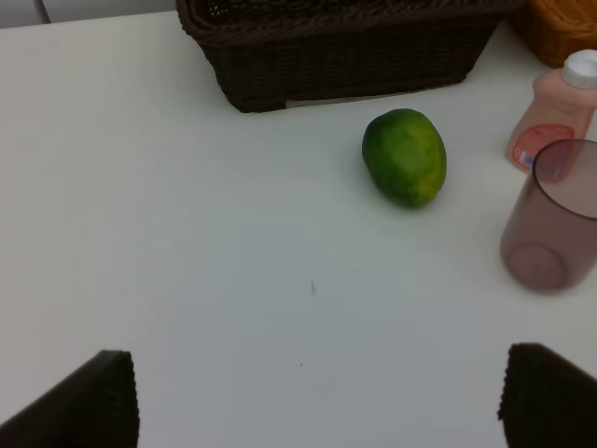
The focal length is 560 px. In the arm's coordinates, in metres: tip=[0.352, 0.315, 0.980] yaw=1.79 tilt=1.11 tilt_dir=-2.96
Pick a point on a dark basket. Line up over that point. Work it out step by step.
Dark basket: pixel (276, 51)
Spot straight below the gripper: below the image
Offset right in the image ≈ -0.010 m
Offset up in the image ≈ 0.358 m
Image right, in the arm's axes = (cos(yaw), sin(yaw)) = (cos(1.79), sin(1.79)) = (-0.217, 0.976)
Image up, in the arm's axes = (-sin(yaw), cos(yaw)) = (-0.976, -0.217)
Move = offset right · image right + offset up · image up = -0.010 · (-0.217, 0.976) + 0.358 · (-0.976, -0.217) = (-0.347, -0.087) m
Target = tip + move = (0.352, 0.315) + (-0.347, -0.087) = (0.005, 0.228) m
Distance to move = √((-0.347)² + (-0.087)²) = 0.358 m
Lined up already (within 0.02 m)? 0.358 ≥ 0.02, so no
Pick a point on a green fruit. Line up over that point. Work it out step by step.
Green fruit: pixel (403, 145)
Spot straight below the gripper: below the image
Offset right in the image ≈ 0.091 m
Offset up in the image ≈ 0.276 m
Image right, in the arm's axes = (cos(yaw), sin(yaw)) = (cos(1.79), sin(1.79)) = (-0.217, 0.976)
Image up, in the arm's axes = (-sin(yaw), cos(yaw)) = (-0.976, -0.217)
Move = offset right · image right + offset up · image up = 0.091 · (-0.217, 0.976) + 0.276 · (-0.976, -0.217) = (-0.289, 0.029) m
Target = tip + move = (0.352, 0.315) + (-0.289, 0.029) = (0.063, 0.344) m
Distance to move = √((-0.289)² + 0.029²) = 0.290 m
Lined up already (within 0.02 m)? 0.290 ≥ 0.02, so no
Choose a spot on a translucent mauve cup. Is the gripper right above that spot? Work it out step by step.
Translucent mauve cup: pixel (550, 233)
Spot straight below the gripper: below the image
Offset right in the image ≈ 0.173 m
Offset up in the image ≈ 0.180 m
Image right, in the arm's axes = (cos(yaw), sin(yaw)) = (cos(1.79), sin(1.79)) = (-0.217, 0.976)
Image up, in the arm's axes = (-sin(yaw), cos(yaw)) = (-0.976, -0.217)
Move = offset right · image right + offset up · image up = 0.173 · (-0.217, 0.976) + 0.180 · (-0.976, -0.217) = (-0.213, 0.130) m
Target = tip + move = (0.352, 0.315) + (-0.213, 0.130) = (0.139, 0.445) m
Distance to move = √((-0.213)² + 0.130²) = 0.250 m
Lined up (within 0.02 m)? 0.250 ≥ 0.02, so no
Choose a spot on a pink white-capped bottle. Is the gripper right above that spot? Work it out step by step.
Pink white-capped bottle: pixel (561, 111)
Spot straight below the gripper: below the image
Offset right in the image ≈ 0.205 m
Offset up in the image ≈ 0.285 m
Image right, in the arm's axes = (cos(yaw), sin(yaw)) = (cos(1.79), sin(1.79)) = (-0.217, 0.976)
Image up, in the arm's axes = (-sin(yaw), cos(yaw)) = (-0.976, -0.217)
Move = offset right · image right + offset up · image up = 0.205 · (-0.217, 0.976) + 0.285 · (-0.976, -0.217) = (-0.323, 0.138) m
Target = tip + move = (0.352, 0.315) + (-0.323, 0.138) = (0.029, 0.453) m
Distance to move = √((-0.323)² + 0.138²) = 0.351 m
Lined up (within 0.02 m)? 0.351 ≥ 0.02, so no
